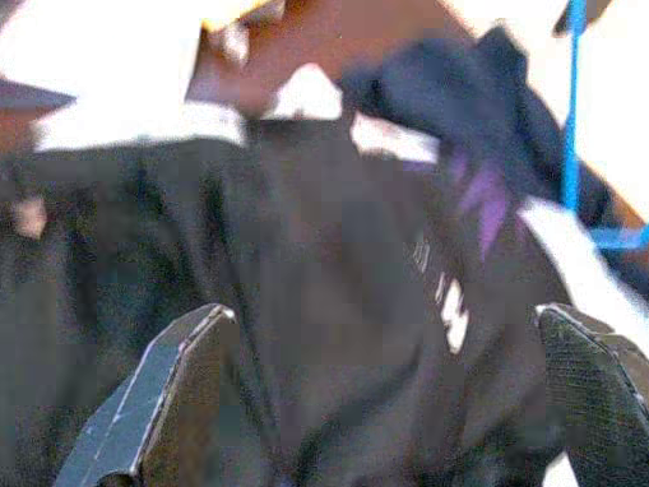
Relative to the camera, the spot at (89,472) sits at a depth of 67 millimeters.
Relative to the camera, the spot at (371,468) sits at a depth of 176 millimeters.
Relative to the camera, the spot at (203,8) sits at a depth of 352 millimeters.
Relative to the camera, the spot at (200,1) sits at a depth of 354 millimeters.
Relative to the camera, the spot at (325,225) sits at a depth of 201 millimeters.
Relative to the camera, the spot at (362,198) sits at a depth of 206 millimeters.
